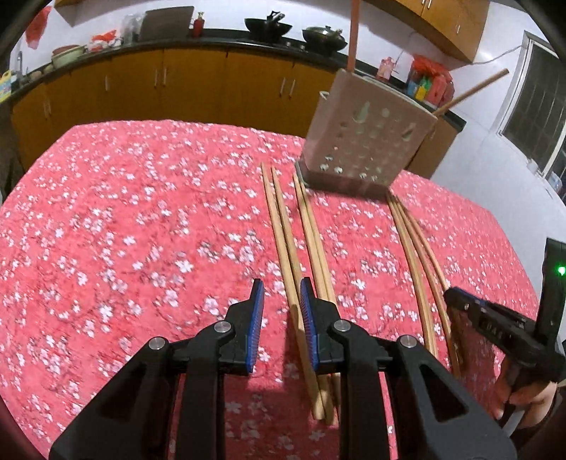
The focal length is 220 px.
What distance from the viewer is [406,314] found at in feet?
0.563

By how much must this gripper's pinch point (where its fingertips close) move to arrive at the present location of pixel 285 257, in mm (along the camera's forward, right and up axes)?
(52, 3, 12)

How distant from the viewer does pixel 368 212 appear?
0.261m

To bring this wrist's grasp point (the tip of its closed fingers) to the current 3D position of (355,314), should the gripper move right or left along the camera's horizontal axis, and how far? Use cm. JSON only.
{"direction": "right", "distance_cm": 6.0}

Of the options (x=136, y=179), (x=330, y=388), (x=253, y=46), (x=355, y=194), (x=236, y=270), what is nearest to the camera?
(x=330, y=388)

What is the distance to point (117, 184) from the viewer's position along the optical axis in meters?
0.186

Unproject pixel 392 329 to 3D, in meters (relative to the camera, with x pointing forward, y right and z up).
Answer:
(0.158, 0.095, -0.087)

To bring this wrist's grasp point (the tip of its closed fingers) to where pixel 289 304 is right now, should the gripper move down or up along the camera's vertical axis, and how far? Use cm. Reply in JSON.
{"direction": "down", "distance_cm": 2.0}

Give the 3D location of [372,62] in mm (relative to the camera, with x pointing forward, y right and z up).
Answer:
(1369, 790, 1463)

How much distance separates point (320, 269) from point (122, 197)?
205 mm

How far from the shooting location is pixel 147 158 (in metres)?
0.225

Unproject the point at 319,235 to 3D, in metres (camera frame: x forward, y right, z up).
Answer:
(0.205, 0.036, -0.005)

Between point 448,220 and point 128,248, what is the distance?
47.9 cm

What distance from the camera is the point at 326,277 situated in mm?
173

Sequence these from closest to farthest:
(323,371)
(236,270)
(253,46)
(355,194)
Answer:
(323,371) → (236,270) → (355,194) → (253,46)

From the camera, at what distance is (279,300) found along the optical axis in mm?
157

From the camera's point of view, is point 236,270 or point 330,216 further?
point 330,216

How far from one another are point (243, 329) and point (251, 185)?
0.181 m

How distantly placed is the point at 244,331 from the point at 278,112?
4.499 ft

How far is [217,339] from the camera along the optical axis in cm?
6.9

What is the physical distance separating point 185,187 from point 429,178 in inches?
87.94

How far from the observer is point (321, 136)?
212mm

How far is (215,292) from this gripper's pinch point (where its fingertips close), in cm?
5.1

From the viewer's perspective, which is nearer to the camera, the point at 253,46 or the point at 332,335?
the point at 332,335

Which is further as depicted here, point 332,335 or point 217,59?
point 217,59

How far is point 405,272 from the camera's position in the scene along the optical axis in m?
0.207

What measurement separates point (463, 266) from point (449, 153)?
1923mm
